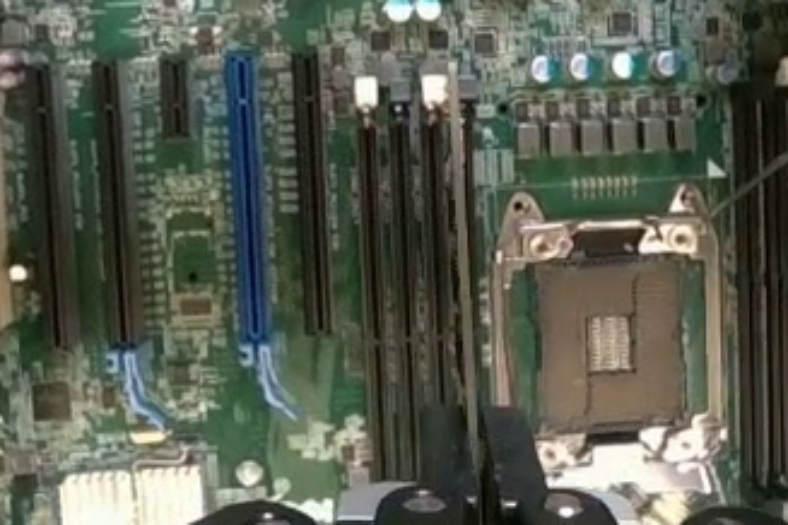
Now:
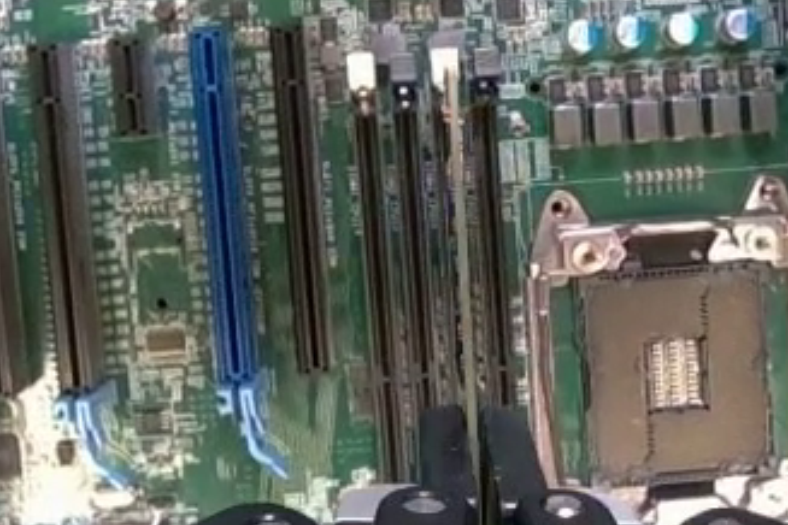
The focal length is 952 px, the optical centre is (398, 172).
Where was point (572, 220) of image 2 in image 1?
[530, 216]
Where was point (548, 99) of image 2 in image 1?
[513, 118]
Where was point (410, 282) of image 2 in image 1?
[399, 264]
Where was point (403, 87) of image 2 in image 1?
[398, 106]
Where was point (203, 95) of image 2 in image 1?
[236, 106]
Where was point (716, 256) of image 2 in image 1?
[645, 249]
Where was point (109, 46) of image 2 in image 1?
[158, 64]
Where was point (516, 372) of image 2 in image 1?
[481, 338]
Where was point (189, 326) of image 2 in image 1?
[215, 295]
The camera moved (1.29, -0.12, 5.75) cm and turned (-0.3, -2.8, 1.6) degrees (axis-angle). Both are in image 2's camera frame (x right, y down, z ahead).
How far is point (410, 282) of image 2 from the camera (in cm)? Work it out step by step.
Same point in image 1: (399, 264)
Lens distortion: small
With the camera's turn undone = (399, 264) rotated by (0.3, 2.8, -1.6) degrees = (448, 258)
Parallax in x = 448 - 410 = 38 px
Pixels from centre = 448 - 398 = 50 px
Depth = (focal length · move right - pixels from centre · move ahead) / parallax = (952 · 1.29 - 50 · 5.75) / 38 = (1228.08 - 287.5) / 38 = 940.58 / 38 = 24.8 cm
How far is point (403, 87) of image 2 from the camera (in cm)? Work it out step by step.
Same point in image 1: (398, 106)
Lens distortion: small
With the camera's turn undone = (398, 106) rotated by (0.3, 2.8, -1.6) degrees = (443, 100)
Parallax in x = 443 - 403 = 40 px
Pixels from centre = 443 - 398 = 45 px
Depth = (focal length · move right - pixels from centre · move ahead) / parallax = (952 · 1.29 - 45 · 5.75) / 40 = (1228.08 - 258.75) / 40 = 969.33 / 40 = 24.2 cm
